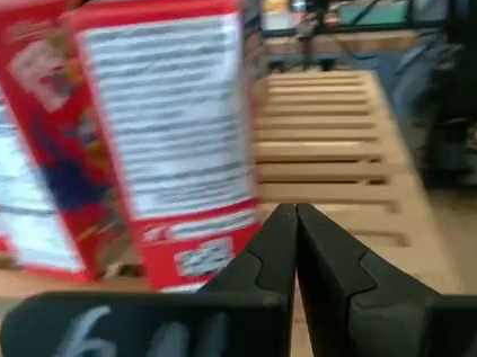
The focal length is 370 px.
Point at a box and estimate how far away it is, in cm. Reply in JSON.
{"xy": [158, 25], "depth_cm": 9.5}
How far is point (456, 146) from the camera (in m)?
0.472
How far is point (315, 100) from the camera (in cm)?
35.4
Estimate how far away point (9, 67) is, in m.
0.125
